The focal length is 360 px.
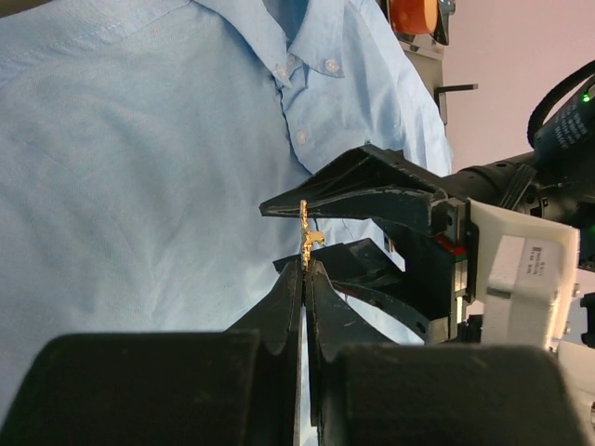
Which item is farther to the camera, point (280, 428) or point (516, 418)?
point (280, 428)

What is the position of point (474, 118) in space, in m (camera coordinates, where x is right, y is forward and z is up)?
(0.396, 0.829, 0.242)

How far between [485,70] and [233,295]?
803 mm

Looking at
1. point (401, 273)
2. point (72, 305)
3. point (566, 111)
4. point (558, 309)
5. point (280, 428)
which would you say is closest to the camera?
point (280, 428)

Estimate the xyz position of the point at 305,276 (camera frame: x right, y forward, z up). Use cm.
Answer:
(0.1, 12.5, -1.8)

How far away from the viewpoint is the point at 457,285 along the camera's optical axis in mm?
192

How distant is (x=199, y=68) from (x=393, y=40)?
1.213 ft

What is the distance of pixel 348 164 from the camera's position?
240 millimetres

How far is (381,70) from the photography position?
0.411 meters

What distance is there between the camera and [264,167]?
27.4 centimetres

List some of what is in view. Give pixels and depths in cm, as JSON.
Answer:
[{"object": "shirt", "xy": [139, 185], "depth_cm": 18.7}, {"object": "brooch", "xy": [305, 237], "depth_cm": 15.3}]

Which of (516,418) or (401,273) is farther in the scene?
(401,273)

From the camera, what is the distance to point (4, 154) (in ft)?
0.453

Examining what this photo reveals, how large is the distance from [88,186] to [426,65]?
0.679 m

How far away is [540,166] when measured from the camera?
0.209 m

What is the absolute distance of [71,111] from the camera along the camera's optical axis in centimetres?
15.4

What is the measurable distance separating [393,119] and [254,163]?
0.254m

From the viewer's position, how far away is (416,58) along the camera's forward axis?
0.628 m
